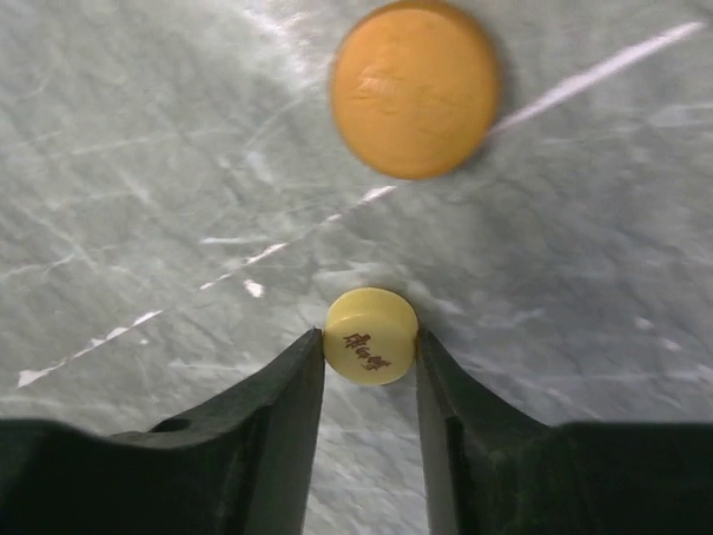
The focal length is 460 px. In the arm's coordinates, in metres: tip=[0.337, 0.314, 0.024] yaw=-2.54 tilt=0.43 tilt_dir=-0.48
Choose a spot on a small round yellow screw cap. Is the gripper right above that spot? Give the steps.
Small round yellow screw cap: at (370, 332)
Going straight down, the gripper lands at: (369, 337)
Gap right in the picture ≈ 0.003 m
Gap up in the picture ≈ 0.009 m
Picture right, in the arm's axes = (cos(yaw), sin(yaw)) = (cos(-2.54), sin(-2.54)) = (-0.824, -0.566)
Picture up, in the arm's axes = (-sin(yaw), cos(yaw)) = (0.566, -0.824)
Move = gap right × picture right + gap up × picture up = 0.003 × (-0.824, -0.566) + 0.009 × (0.566, -0.824) = (0.003, -0.009) m
Goal = tip + move = (0.337, 0.314) + (0.003, -0.009) = (0.340, 0.305) m
Distance to move = √(0.003² + (-0.009)²) = 0.009 m
Lined up (within 0.02 m)? 0.009 < 0.02, so yes
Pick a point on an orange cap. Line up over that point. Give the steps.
Orange cap: at (415, 87)
Going straight down, the gripper lands at: (369, 337)
Gap right in the picture ≈ 0.015 m
Gap up in the picture ≈ 0.076 m
Picture right, in the arm's axes = (cos(yaw), sin(yaw)) = (cos(-2.54), sin(-2.54)) = (-0.824, -0.566)
Picture up, in the arm's axes = (-sin(yaw), cos(yaw)) = (0.566, -0.824)
Move = gap right × picture right + gap up × picture up = 0.015 × (-0.824, -0.566) + 0.076 × (0.566, -0.824) = (0.031, -0.071) m
Goal = tip + move = (0.337, 0.314) + (0.031, -0.071) = (0.368, 0.243) m
Distance to move = √(0.031² + (-0.071)²) = 0.077 m
Lined up to begin with (within 0.02 m)? 0.077 ≥ 0.02, so no
